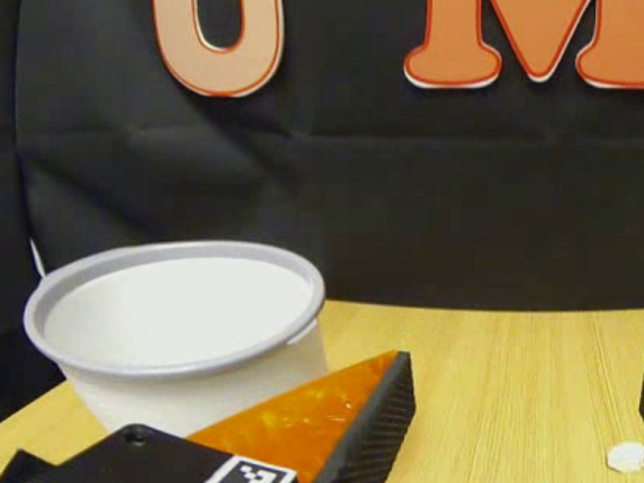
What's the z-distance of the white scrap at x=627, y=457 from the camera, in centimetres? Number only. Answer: 35.1
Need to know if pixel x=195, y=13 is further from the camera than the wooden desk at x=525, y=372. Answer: Yes.
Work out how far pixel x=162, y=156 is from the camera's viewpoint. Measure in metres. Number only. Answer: 0.733
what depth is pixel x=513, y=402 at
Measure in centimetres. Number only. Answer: 47.5
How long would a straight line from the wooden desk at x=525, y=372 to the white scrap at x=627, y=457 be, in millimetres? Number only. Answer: 178
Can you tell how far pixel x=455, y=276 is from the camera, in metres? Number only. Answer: 0.627
